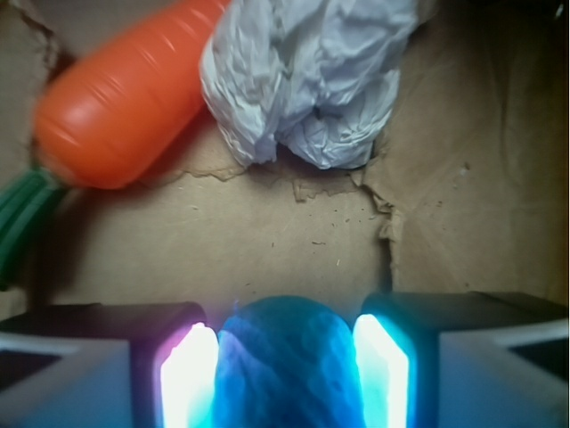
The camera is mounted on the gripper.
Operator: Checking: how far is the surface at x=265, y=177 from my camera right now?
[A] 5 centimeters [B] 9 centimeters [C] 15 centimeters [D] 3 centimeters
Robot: [B] 9 centimeters
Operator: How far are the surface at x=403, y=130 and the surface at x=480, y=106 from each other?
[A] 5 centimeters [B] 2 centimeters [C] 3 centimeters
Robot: [C] 3 centimeters
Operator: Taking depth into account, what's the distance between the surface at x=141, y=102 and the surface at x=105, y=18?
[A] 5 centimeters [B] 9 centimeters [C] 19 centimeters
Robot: [A] 5 centimeters
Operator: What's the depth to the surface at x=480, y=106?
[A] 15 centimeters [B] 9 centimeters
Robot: [B] 9 centimeters
